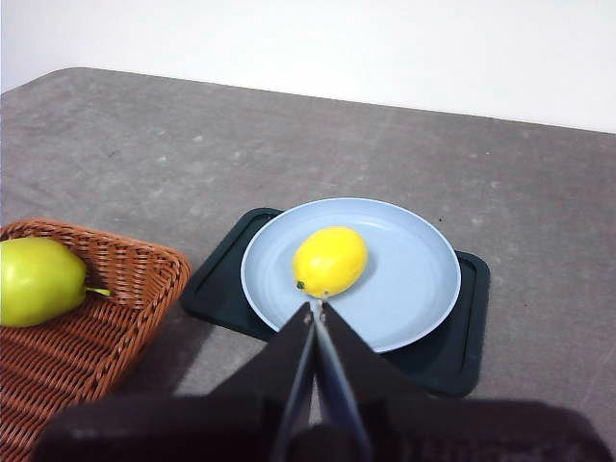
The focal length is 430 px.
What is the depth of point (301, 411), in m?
0.099
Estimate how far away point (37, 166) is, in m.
0.593
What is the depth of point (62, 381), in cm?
32.9
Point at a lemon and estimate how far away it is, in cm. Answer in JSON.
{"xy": [330, 261], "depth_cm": 36.3}
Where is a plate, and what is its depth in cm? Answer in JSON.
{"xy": [415, 278], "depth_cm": 40.3}
